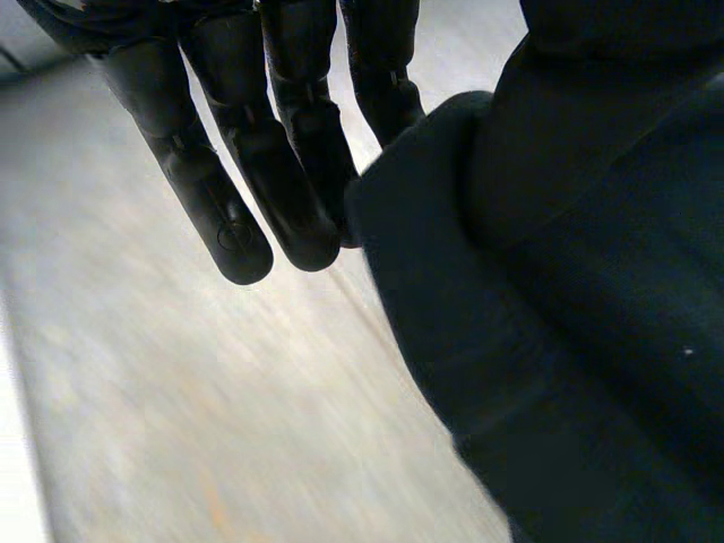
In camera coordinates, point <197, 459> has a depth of 675 millimeters.
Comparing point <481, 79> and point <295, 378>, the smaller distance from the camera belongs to point <295, 378>.
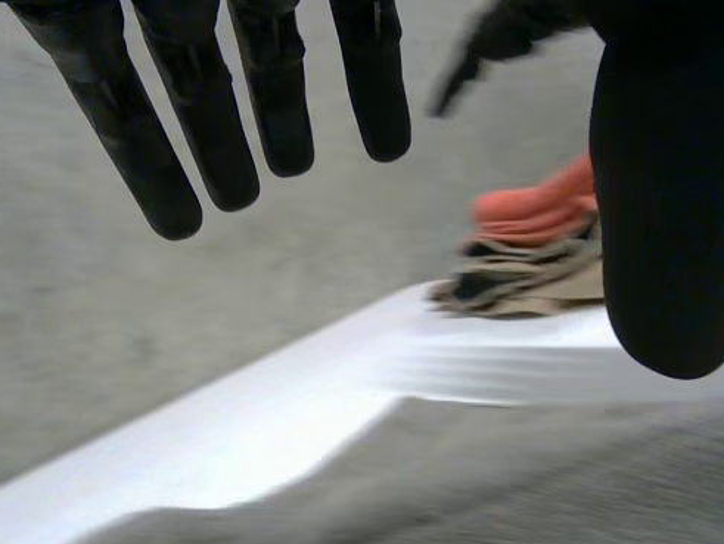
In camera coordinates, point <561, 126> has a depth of 1273 millimeters.
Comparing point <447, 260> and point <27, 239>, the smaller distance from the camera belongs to point <27, 239>.
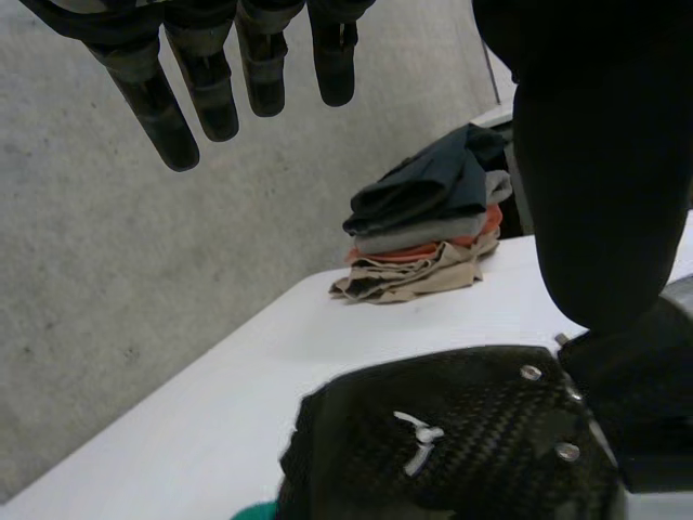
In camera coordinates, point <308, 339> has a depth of 638 millimeters.
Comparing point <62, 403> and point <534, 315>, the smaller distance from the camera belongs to point <534, 315>.
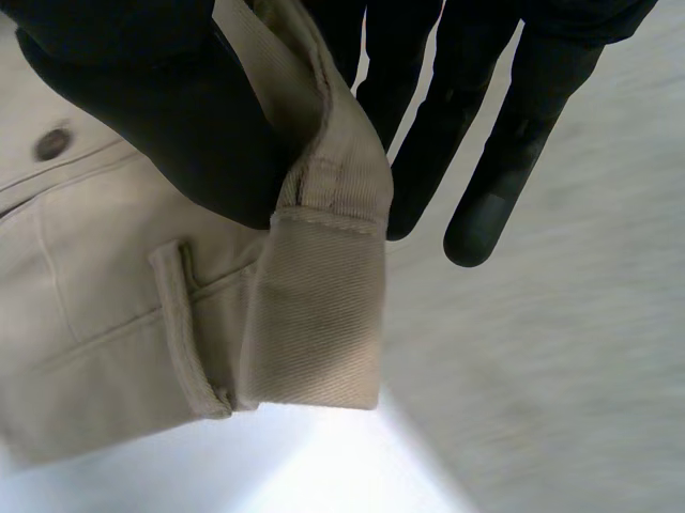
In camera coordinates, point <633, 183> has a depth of 528 millimeters.
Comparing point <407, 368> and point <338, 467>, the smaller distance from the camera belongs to point <338, 467>.
